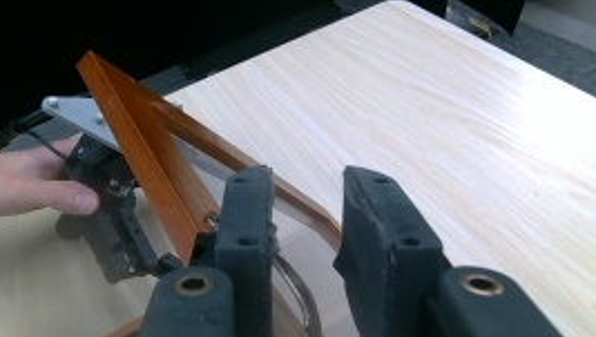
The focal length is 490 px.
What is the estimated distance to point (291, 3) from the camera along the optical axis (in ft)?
4.200

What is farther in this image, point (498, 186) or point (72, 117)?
point (498, 186)

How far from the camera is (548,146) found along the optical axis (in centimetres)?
43.0

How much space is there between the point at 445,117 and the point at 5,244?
1.385ft

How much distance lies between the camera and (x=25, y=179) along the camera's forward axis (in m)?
0.319

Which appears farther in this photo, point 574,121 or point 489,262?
point 574,121

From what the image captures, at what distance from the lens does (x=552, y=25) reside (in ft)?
5.537

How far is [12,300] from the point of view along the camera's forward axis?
1.229 ft

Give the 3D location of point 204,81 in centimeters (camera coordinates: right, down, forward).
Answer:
(-11.0, -10.1, 56.1)

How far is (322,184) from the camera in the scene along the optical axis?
0.429 meters

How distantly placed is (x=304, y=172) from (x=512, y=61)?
25.9cm

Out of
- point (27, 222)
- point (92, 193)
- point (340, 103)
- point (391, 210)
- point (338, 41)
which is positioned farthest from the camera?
point (338, 41)

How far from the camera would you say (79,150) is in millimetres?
318

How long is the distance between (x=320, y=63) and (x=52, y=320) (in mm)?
378

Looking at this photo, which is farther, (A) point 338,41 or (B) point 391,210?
(A) point 338,41

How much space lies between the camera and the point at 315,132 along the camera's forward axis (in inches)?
18.79

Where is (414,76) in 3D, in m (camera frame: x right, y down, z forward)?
(0.121, -0.096, 0.522)

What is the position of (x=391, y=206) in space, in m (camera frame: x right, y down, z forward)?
(0.017, 0.007, 0.090)

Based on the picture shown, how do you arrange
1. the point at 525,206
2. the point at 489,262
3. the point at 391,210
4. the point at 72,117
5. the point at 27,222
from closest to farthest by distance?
the point at 391,210, the point at 72,117, the point at 489,262, the point at 525,206, the point at 27,222

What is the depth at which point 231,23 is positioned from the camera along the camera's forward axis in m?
1.188

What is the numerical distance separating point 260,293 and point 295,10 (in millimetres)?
1315

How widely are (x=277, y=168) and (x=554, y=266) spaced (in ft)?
0.761
